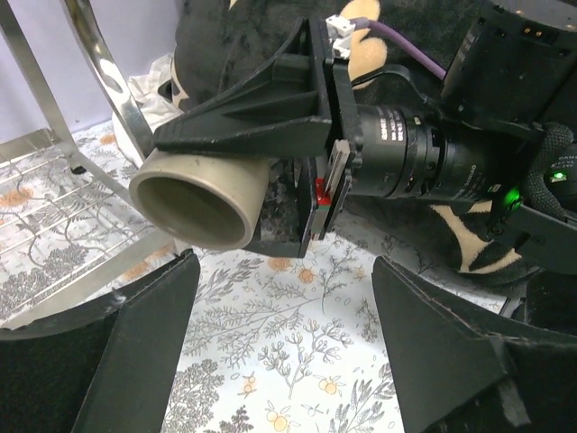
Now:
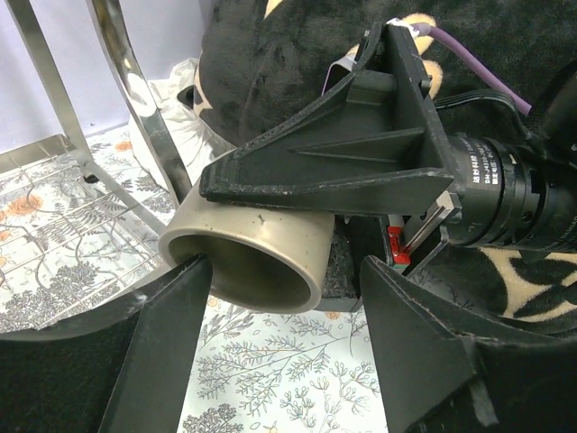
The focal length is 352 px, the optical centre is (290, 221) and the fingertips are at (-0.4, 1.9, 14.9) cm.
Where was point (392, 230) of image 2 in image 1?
[318, 181]
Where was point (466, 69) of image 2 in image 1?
[404, 53]
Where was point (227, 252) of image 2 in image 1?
[176, 192]
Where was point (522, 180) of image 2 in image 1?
[424, 137]
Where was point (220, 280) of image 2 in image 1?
[176, 222]
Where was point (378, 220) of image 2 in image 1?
[308, 175]
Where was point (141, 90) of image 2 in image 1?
[114, 75]
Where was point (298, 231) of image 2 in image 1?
[227, 172]
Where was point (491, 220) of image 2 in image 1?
[401, 170]
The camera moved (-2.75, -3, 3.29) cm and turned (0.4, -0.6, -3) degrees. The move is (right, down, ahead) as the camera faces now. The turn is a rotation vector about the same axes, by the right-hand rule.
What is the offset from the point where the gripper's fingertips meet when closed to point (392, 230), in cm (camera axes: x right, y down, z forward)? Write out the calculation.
In image 1: (318, 181)
Lens distortion: small
Without the rotation = (318, 181) rotated by (-0.4, 0.6, 3) degrees = (324, 185)
Disparity in x = 324 - 392 = -68 px
Pixels from centre = 324 - 290 = 34 px
Depth = (focal length · move right - pixels from centre · move ahead) / disparity = (352 · (-2.75) - 34 · 3.29) / (-68) = (-968 - 111.86) / (-68) = -1079.86 / (-68) = 15.9 cm
Right of the camera = (x - centre x) · depth / focal length = (392 - 290) · 15.9 / 352 = 4.6 cm
Down from the camera = (y - centre y) · depth / focal length = (230 - 221) · 15.9 / 352 = 0.4 cm
Offset = (right, down, depth) - fingertips = (4.6, 0.4, 15.9) - (-0.4, 1.9, 14.9) = (5.0, -1.5, 1.0) cm
Would the fingertips close on that exact spot? no
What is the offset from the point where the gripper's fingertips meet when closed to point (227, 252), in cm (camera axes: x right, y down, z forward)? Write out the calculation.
In image 1: (176, 192)
Lens distortion: small
Without the rotation = (176, 192) rotated by (-0.4, 0.6, 3) degrees = (182, 189)
Disparity in y = 189 - 252 = -63 px
Pixels from centre = 189 - 221 = -32 px
Depth = (focal length · move down - pixels from centre · move ahead) / disparity = (352 · (-3) - (-32) · 3.29) / (-63) = (-1056 - (-105.28)) / (-63) = -950.72 / (-63) = 15.1 cm
Right of the camera = (x - centre x) · depth / focal length = (227 - 290) · 15.1 / 352 = -2.7 cm
Down from the camera = (y - centre y) · depth / focal length = (252 - 221) · 15.1 / 352 = 1.3 cm
Offset = (right, down, depth) - fingertips = (-2.7, 1.3, 15.1) - (-0.4, 1.9, 14.9) = (-2.3, -0.6, 0.2) cm
Would the fingertips close on that exact spot? maybe
